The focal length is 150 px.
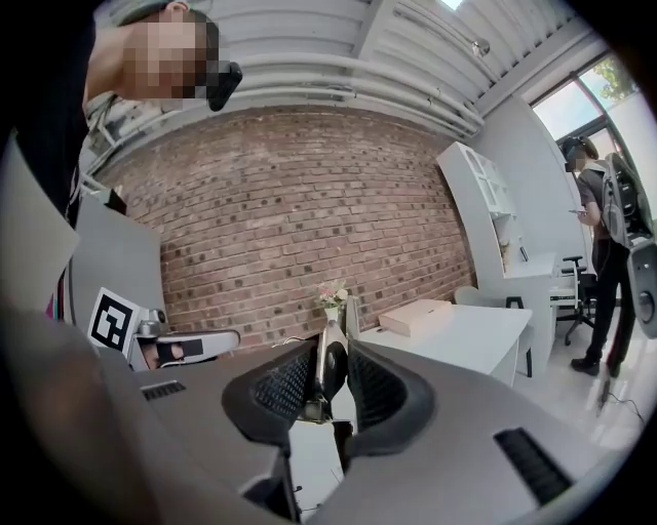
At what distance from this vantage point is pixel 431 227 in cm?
106.4

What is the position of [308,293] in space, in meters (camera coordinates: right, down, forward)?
(-0.118, 0.159, 0.805)

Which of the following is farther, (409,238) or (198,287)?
(409,238)

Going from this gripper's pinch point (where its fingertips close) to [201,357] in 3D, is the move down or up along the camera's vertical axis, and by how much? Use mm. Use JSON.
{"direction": "down", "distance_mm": 68}

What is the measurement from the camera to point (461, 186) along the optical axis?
1006mm

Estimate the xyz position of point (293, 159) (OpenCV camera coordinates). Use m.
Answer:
(-0.248, -0.686, 0.892)

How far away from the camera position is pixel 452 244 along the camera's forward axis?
1.10 meters

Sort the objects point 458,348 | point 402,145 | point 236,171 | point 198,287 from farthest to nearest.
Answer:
1. point 402,145
2. point 236,171
3. point 198,287
4. point 458,348

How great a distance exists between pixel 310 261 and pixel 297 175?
0.55m

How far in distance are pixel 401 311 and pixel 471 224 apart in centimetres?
100.4

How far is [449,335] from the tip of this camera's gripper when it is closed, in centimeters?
68.4

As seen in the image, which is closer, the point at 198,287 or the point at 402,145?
the point at 198,287

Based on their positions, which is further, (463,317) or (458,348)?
(463,317)

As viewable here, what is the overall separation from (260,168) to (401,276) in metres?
1.13

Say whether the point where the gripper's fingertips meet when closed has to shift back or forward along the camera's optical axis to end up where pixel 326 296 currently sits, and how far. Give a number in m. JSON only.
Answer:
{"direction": "forward", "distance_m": 0.512}

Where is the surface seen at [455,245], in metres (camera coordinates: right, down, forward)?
(1.054, -0.154, 1.106)

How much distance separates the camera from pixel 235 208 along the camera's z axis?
776mm

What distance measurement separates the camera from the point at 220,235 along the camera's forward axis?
2.432 ft

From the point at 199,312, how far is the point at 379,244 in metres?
1.11

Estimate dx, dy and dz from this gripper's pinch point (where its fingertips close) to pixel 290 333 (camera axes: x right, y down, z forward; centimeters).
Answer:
(-20.7, 31.4, 65.0)

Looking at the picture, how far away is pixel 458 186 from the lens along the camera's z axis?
1.03 meters

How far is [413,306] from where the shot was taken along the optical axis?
82.9cm

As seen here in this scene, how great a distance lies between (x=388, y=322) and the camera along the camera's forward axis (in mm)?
757

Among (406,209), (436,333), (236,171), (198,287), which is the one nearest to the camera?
(436,333)

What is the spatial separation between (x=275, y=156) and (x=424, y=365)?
3.874 ft

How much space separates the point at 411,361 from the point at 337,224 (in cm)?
87.2

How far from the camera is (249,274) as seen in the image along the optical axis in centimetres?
75.3
